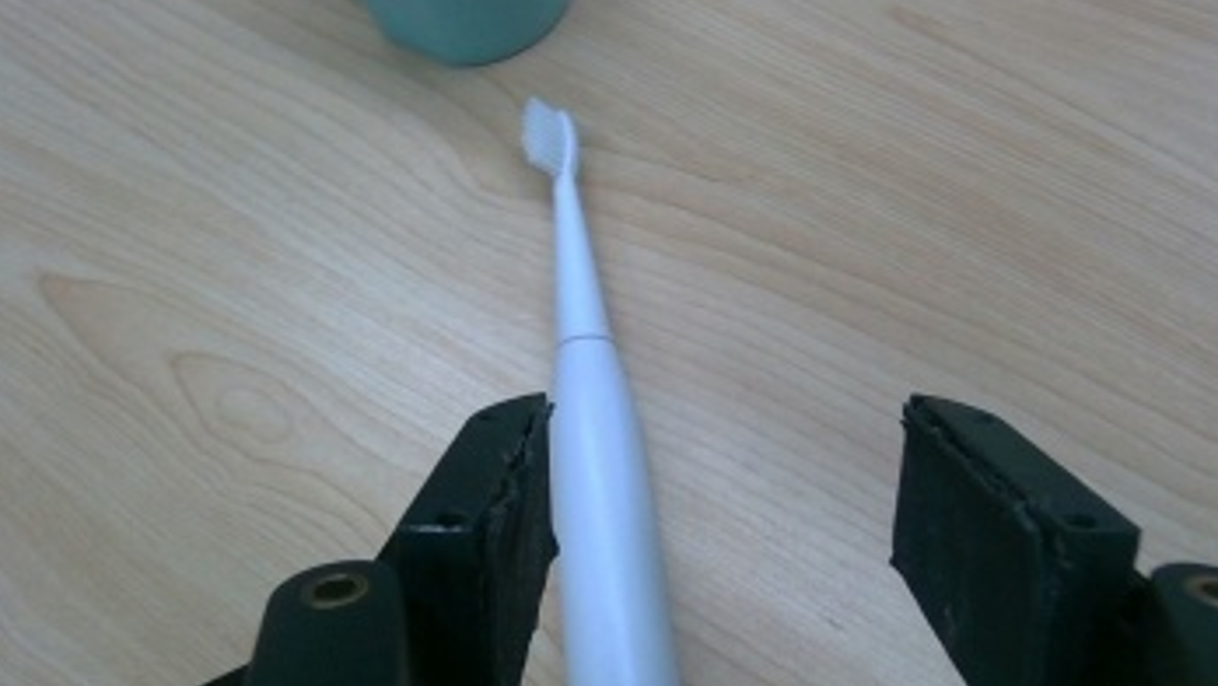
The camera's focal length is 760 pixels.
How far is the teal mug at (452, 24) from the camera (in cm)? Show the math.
Real span ≈ 5.7 cm
Edge pixels: (379, 24), (551, 24)
Apparent span = 551 - 379 = 172 px
Distance = focal length · real span / apparent span = 760 · 5.7 / 172 = 25.2 cm
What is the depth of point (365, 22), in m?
0.264
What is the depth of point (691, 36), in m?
0.256
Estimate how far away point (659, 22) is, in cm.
25.9
